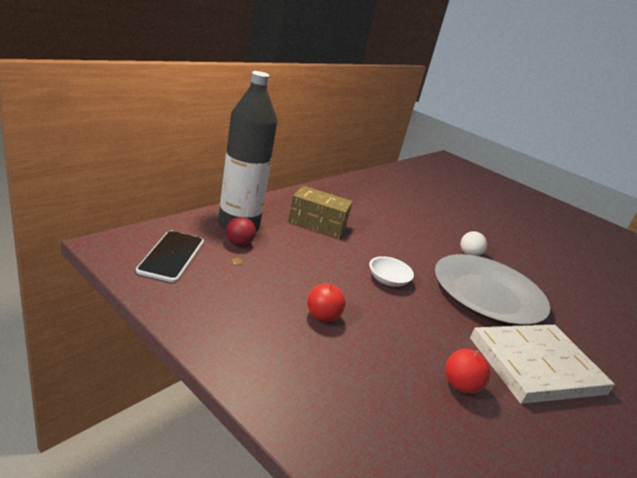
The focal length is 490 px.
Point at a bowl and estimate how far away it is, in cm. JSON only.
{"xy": [391, 271], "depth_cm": 98.3}
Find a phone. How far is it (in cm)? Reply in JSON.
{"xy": [170, 256], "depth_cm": 86.5}
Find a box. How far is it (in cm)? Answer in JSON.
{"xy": [540, 363], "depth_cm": 79.1}
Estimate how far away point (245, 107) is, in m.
0.887
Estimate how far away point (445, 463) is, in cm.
61.6
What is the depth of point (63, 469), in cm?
127.9
